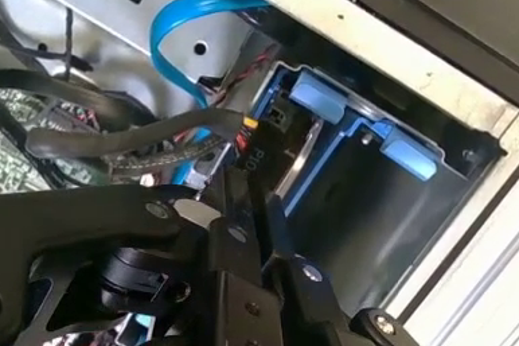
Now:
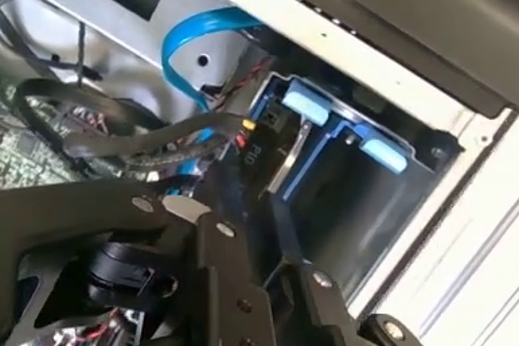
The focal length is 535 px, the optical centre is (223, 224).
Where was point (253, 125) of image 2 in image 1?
[256, 124]
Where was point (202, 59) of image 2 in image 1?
[199, 48]
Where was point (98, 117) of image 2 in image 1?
[88, 112]
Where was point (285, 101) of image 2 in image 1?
[293, 96]
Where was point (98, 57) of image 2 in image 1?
[89, 46]
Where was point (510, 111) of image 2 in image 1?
out of view
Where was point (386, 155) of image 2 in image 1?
[411, 159]
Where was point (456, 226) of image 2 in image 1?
hidden
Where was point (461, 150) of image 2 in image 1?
[503, 153]
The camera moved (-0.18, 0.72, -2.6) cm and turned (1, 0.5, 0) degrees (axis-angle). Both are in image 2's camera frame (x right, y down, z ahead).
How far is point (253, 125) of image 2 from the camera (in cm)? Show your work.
In image 1: (256, 124)
Lens distortion: small
Without the rotation = (256, 124) rotated by (-1, -0.5, 0) degrees = (251, 134)
Parallax in y = 134 - 125 = 9 px, too small to triangulate
Depth ≈ 19.2 cm
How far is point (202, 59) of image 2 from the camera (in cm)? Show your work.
In image 1: (199, 48)
Lens distortion: small
Without the rotation = (199, 48) rotated by (-1, -0.5, 0) degrees = (194, 58)
Parallax in x = 194 - 202 = -8 px, too small to triangulate
Depth ≈ 24.0 cm
